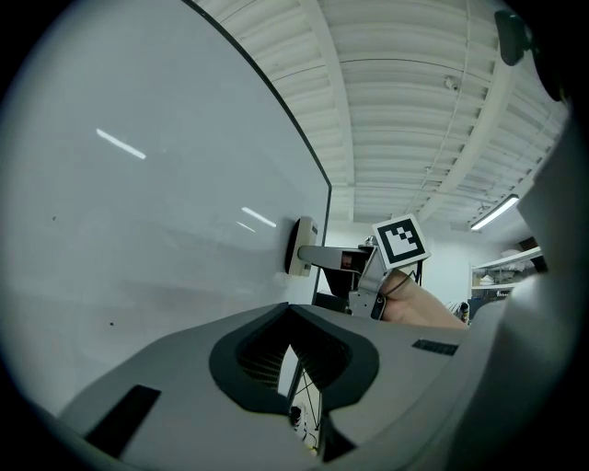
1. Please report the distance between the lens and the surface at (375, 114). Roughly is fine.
1062 mm
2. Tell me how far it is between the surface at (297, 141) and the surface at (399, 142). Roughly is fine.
1798 mm
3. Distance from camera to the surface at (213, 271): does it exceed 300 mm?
no
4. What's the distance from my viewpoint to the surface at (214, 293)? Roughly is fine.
153 mm
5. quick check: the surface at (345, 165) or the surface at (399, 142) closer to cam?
the surface at (399, 142)
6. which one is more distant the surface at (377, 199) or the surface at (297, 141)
the surface at (377, 199)
